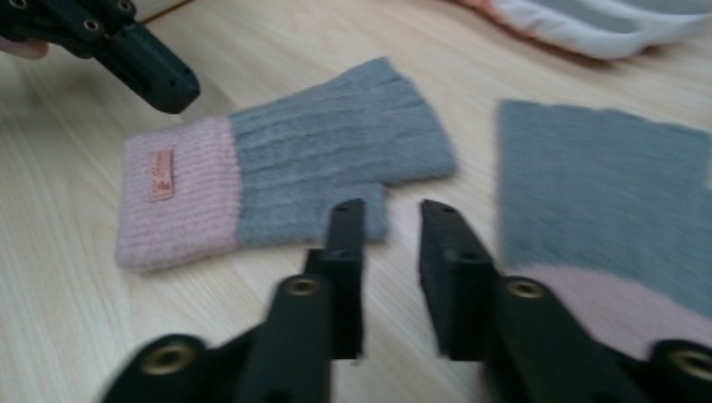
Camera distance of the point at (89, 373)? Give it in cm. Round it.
14
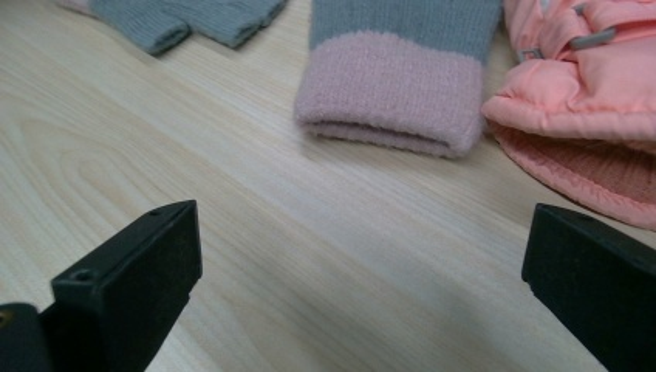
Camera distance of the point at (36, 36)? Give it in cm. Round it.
22
